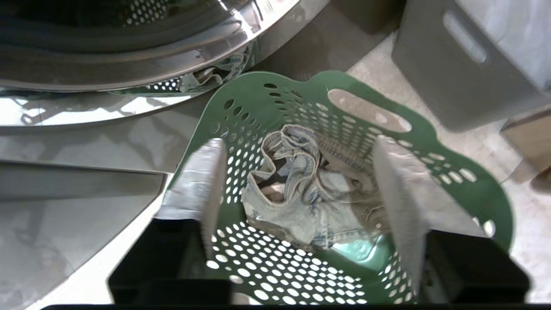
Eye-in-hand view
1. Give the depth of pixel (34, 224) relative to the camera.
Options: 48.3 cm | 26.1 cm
48.3 cm
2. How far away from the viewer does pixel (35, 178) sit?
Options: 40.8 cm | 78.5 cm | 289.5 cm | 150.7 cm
40.8 cm
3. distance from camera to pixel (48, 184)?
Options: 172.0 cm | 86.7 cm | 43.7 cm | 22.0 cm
43.7 cm
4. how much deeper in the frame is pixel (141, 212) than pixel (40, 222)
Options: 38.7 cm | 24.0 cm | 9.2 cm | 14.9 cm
24.0 cm
